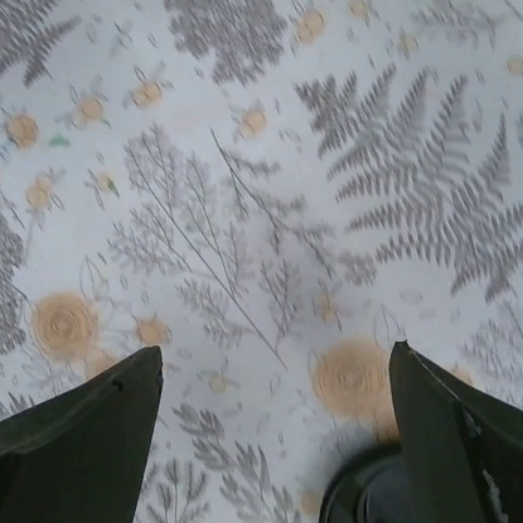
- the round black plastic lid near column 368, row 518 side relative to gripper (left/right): right
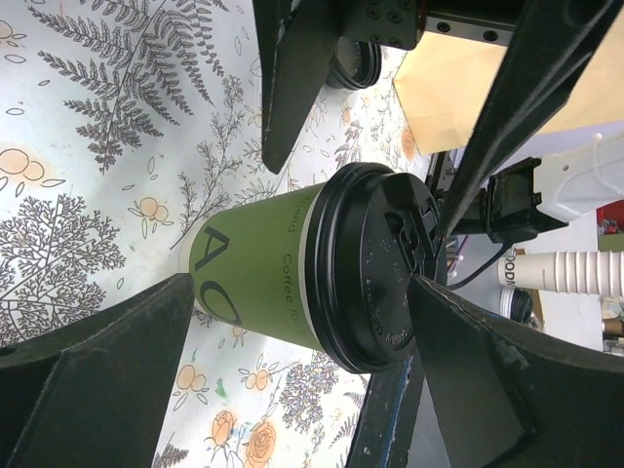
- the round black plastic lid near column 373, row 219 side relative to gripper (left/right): right
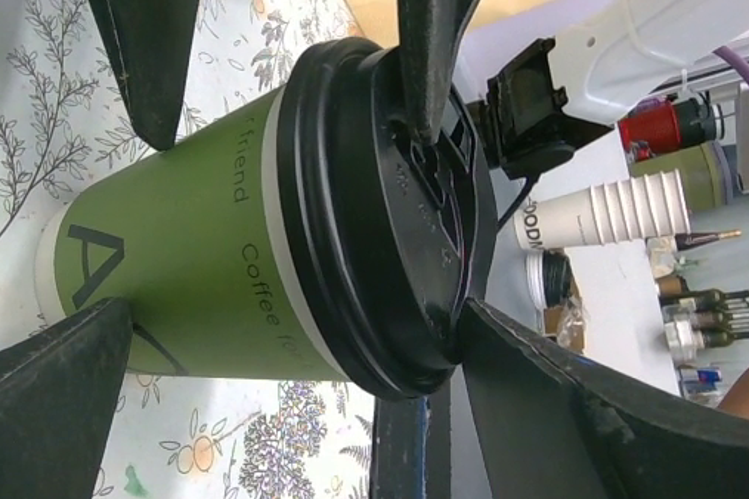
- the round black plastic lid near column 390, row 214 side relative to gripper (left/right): right
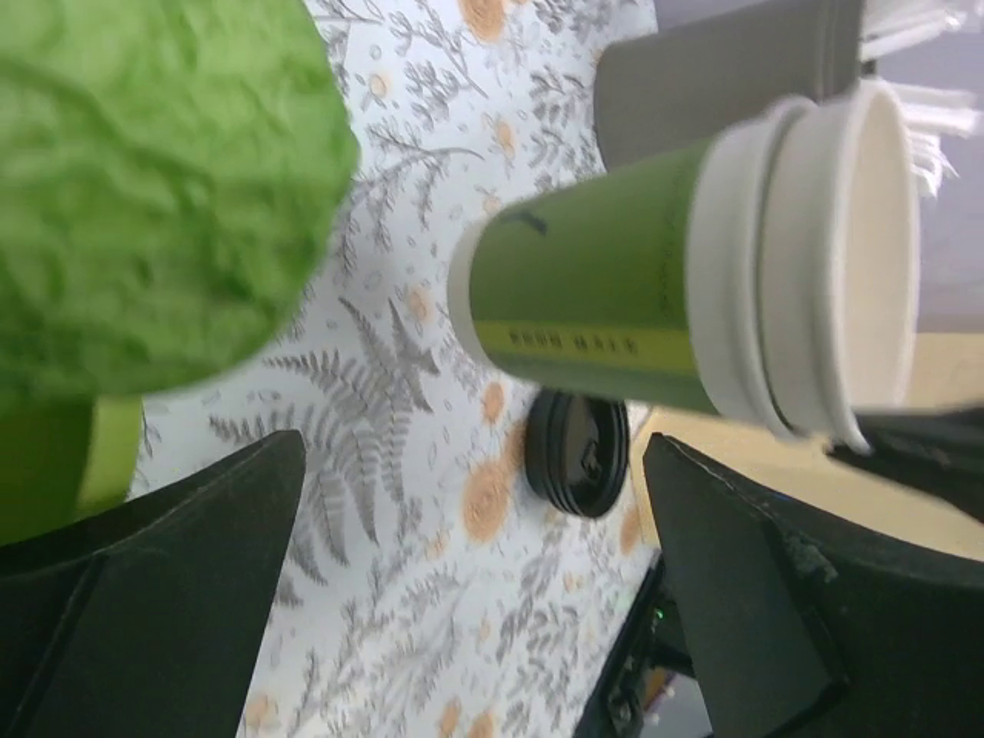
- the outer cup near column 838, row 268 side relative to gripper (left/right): right
